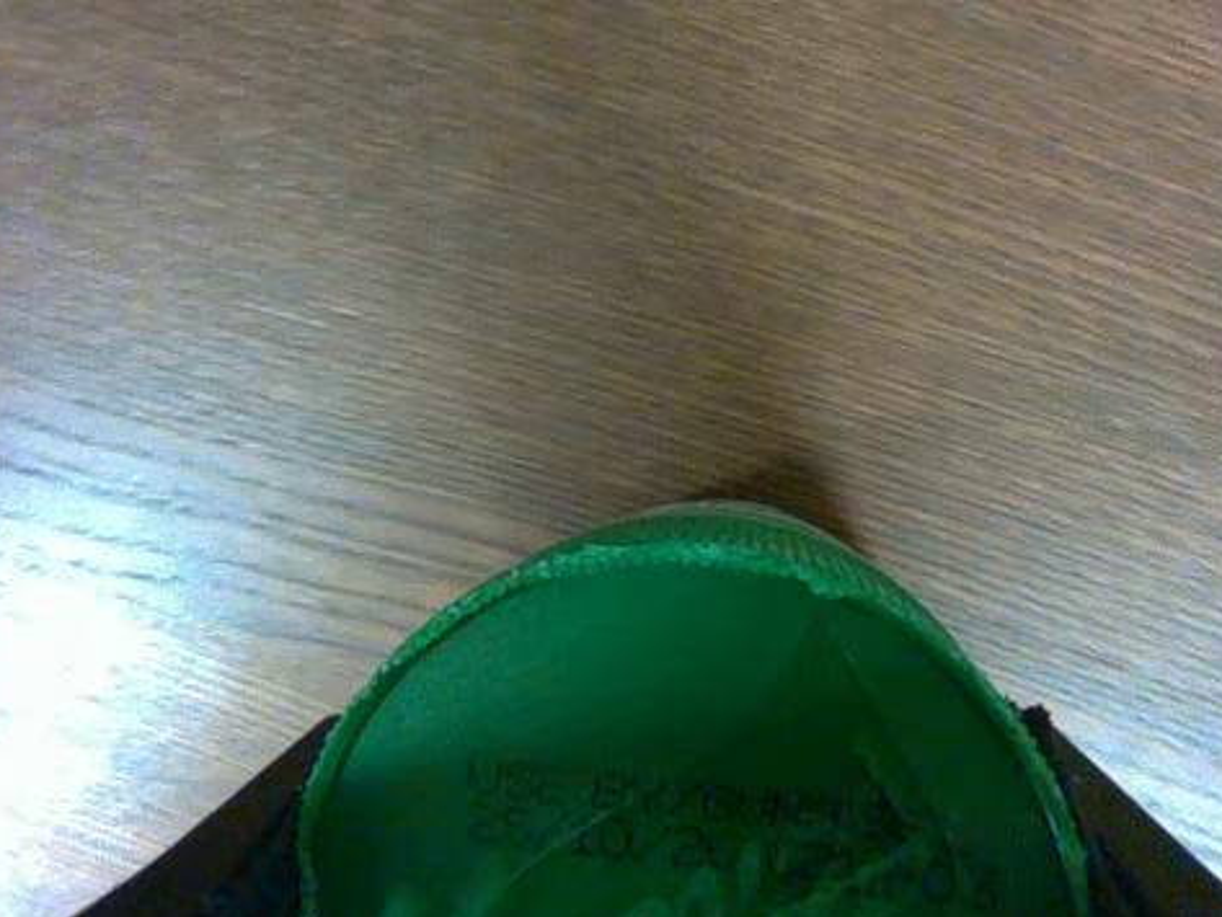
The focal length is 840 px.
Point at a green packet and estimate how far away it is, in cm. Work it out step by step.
Position in the image: (683, 737)
Edge pixels: (344, 716), (1016, 716)
Size in the image = 1016 − 344 = 672 px
Real size ≈ 5.4 cm
Depth = focal length × real size ÷ size in the image = 840 × 5.4 ÷ 672 = 6.8 cm
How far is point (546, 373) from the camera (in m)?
0.15
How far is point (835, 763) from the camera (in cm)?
6.7
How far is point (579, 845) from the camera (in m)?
0.07
